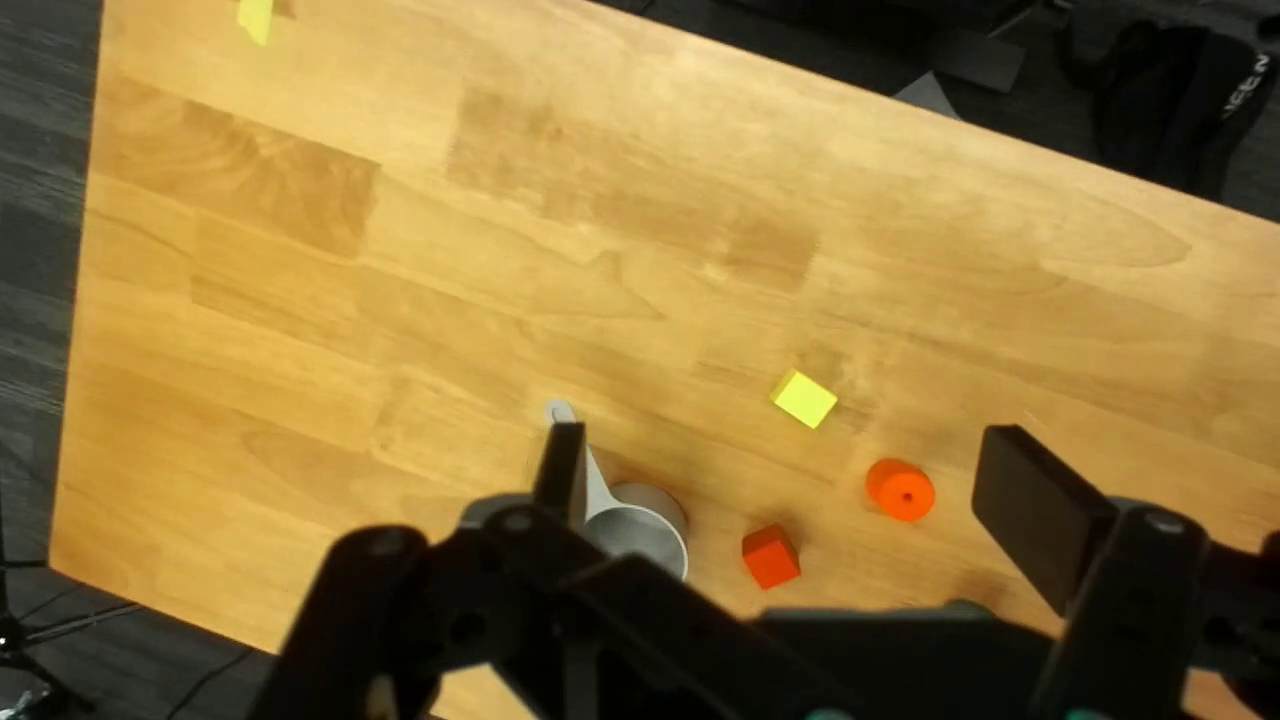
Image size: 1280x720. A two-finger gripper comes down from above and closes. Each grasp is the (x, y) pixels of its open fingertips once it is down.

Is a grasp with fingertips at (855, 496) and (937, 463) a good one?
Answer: Yes

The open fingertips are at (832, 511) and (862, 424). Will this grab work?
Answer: No

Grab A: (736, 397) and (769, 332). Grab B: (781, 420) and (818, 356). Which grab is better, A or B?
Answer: B

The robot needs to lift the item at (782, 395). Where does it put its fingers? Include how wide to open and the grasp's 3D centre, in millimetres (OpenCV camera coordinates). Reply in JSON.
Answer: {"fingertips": [[769, 371], [834, 413]], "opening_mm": 56, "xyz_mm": [114, 20, 526]}

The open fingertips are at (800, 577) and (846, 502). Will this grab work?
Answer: No

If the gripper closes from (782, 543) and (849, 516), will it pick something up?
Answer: No

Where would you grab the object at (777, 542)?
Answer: [[739, 564], [803, 536]]

